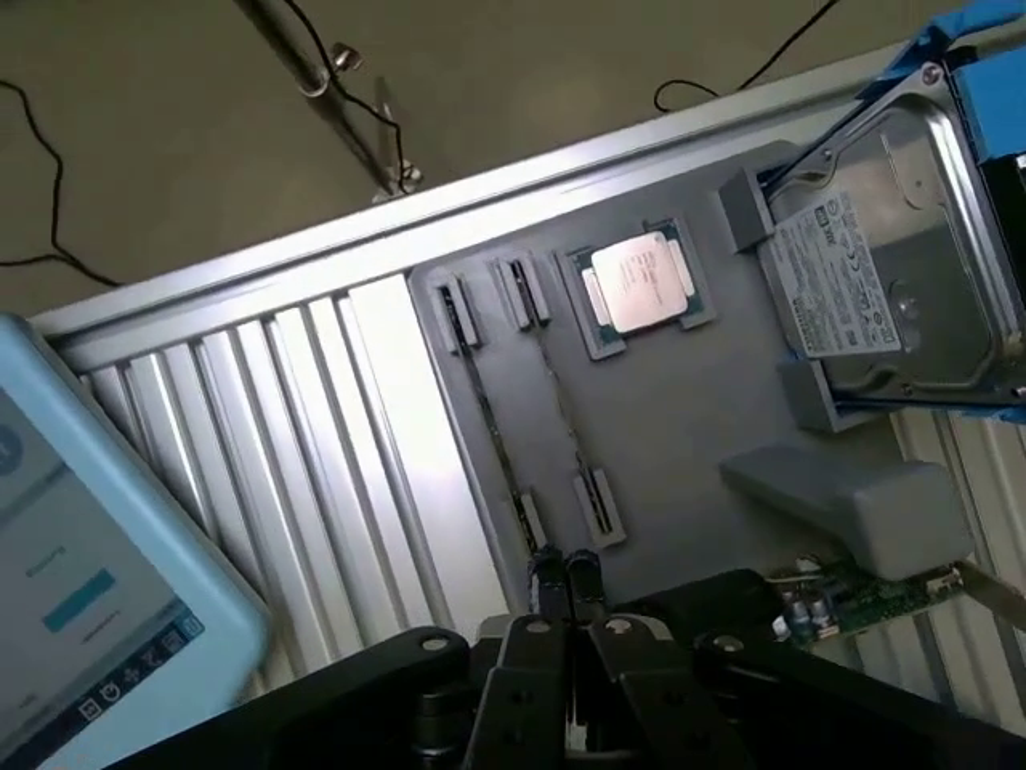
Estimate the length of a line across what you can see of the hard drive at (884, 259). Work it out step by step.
True size ≈ 10.1 cm
Opposite edges: (839, 128), (933, 402)
Apparent size = √((933 − 839)² + (402 − 128)²) = 290 px
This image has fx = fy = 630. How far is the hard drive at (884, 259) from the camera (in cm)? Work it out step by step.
Distance = focal length × true size / apparent size = 630 × 10.1 / 290 = 21.9 cm
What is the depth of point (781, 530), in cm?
31.2
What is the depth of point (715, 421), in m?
0.32
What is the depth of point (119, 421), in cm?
32.6
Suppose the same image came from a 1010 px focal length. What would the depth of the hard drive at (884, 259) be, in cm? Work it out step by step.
Distance = focal length × true size / apparent size = 1010 × 10.1 / 290 = 35.2 cm
